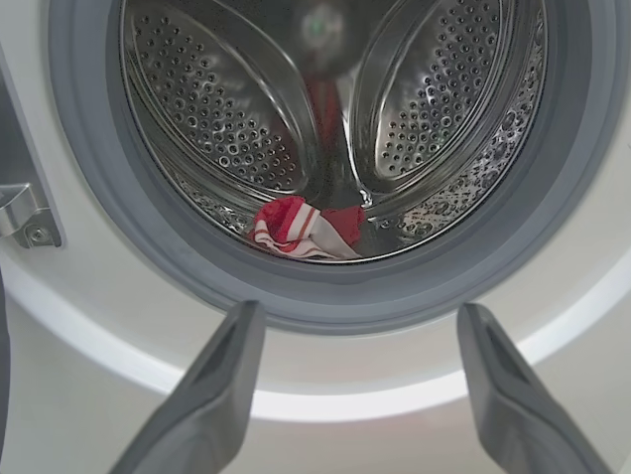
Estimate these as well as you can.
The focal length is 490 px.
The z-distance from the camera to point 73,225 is 29.6 centimeters.
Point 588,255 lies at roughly 32.5 centimeters from the camera.
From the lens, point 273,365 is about 36.7 centimeters away.
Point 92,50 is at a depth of 24.2 centimeters.
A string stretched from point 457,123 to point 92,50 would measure 22.8 centimeters.
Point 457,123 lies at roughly 33.6 centimeters from the camera.
